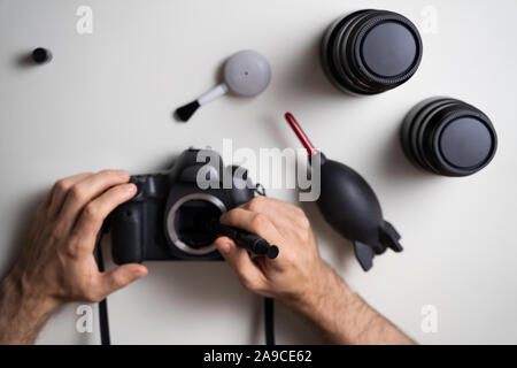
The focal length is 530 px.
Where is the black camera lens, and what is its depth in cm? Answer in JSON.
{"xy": [371, 52], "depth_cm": 47.0}
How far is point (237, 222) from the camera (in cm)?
46.9
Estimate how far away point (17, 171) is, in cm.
56.1
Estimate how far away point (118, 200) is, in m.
0.487
